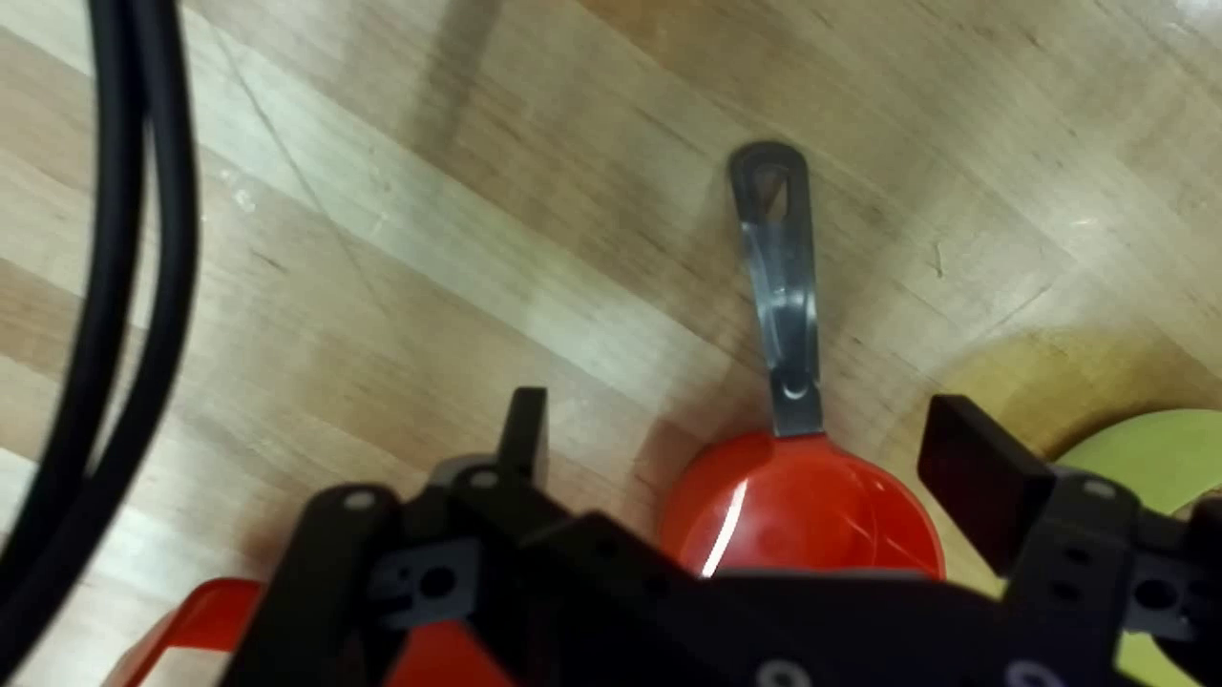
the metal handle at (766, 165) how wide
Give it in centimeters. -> 1.5 centimeters wide.
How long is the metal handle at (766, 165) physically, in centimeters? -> Roughly 7.7 centimeters.
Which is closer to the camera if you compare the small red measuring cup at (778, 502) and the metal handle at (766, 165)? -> Looks like the metal handle.
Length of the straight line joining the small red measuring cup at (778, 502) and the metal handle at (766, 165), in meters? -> It comes to 0.100 meters.
